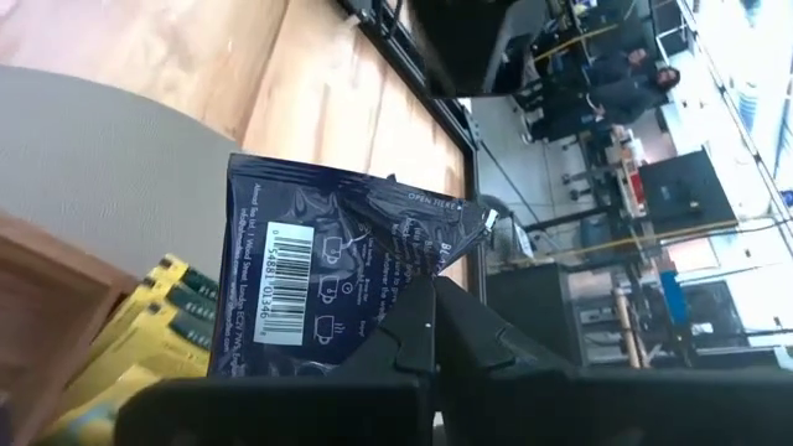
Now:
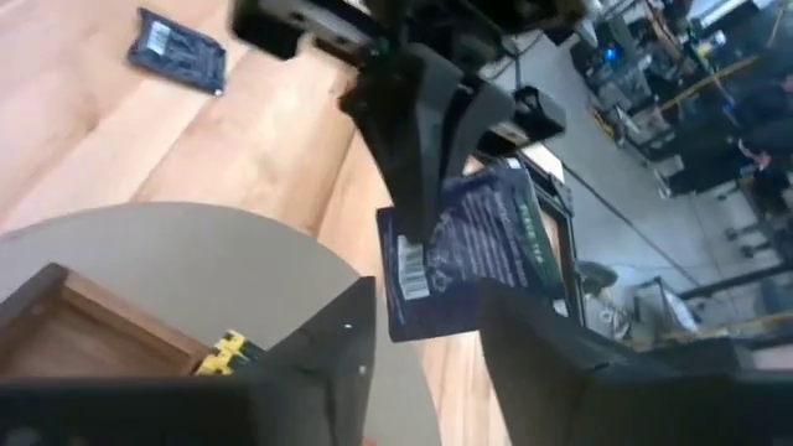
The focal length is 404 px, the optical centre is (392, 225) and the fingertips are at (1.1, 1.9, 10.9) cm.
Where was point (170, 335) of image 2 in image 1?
[80, 261]
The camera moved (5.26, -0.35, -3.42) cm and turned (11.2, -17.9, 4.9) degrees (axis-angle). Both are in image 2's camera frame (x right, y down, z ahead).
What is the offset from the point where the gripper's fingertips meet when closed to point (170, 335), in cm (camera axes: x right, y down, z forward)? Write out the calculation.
Match in image 1: (80, 261)
Lens distortion: small
Corrected for the turn = (80, 261) rotated by (-11.2, 17.9, -4.9) degrees = (246, 350)
Parallax in x = 246 - 170 = 76 px
Pixels from centre = 246 - 392 = -146 px
Depth = (focal length * move right - pixels from centre * move ahead) / parallax = (404 * 5.26 - (-146) * (-3.42)) / 76 = (2125.04 - 499.32) / 76 = 1625.72 / 76 = 21.4 cm
Right of the camera: about -11.9 cm
Down from the camera: about 5.9 cm
From the fingertips = (right, down, depth) - fingertips = (-11.9, 5.9, 21.4) - (1.1, 1.9, 10.9) = (-13.0, 4.0, 10.5) cm
Would the fingertips close on that exact spot? no
